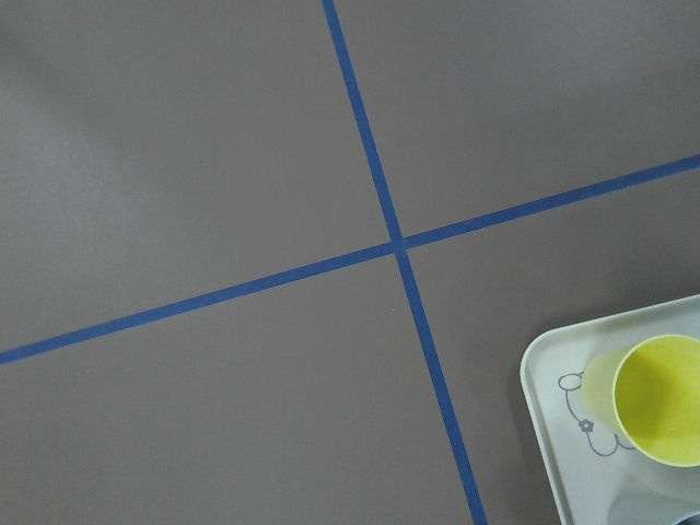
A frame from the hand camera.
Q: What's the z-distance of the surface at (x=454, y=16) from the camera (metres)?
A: About 0.448 metres
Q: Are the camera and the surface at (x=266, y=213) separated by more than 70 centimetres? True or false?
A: False
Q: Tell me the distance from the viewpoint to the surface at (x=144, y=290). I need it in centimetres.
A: About 42.9 centimetres
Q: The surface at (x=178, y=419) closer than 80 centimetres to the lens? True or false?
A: True
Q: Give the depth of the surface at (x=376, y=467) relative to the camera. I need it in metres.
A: About 0.392 metres
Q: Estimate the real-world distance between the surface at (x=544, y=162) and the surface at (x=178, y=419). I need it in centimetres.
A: About 36.5 centimetres
